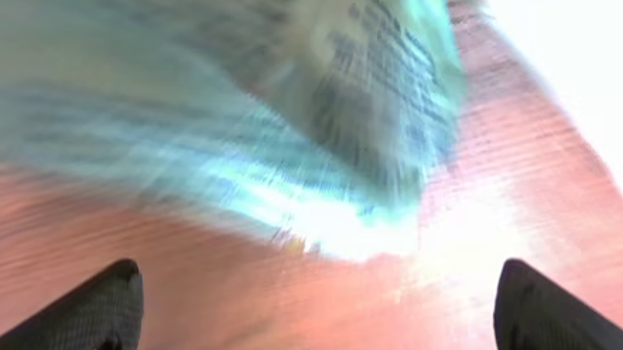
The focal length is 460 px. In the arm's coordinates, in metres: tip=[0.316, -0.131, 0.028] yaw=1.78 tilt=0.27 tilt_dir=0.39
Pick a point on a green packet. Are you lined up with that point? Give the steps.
Green packet: at (160, 30)
Where the gripper would land: (302, 162)
Gap right in the image ≈ -0.029 m
Gap up in the image ≈ 0.041 m
Image right, in the arm's axes = (cos(yaw), sin(yaw)) = (cos(1.78), sin(1.78)) = (-0.208, 0.978)
Image up, in the arm's axes = (-sin(yaw), cos(yaw)) = (-0.978, -0.208)
Move = gap right × image right + gap up × image up = -0.029 × (-0.208, 0.978) + 0.041 × (-0.978, -0.208) = (-0.034, -0.037) m
New position = tip + move = (0.316, -0.131) + (-0.034, -0.037) = (0.282, -0.168) m
Length of the move = √((-0.034)² + (-0.037)²) = 0.050 m
Lined up (within 0.02 m)? 0.050 ≥ 0.02, so no
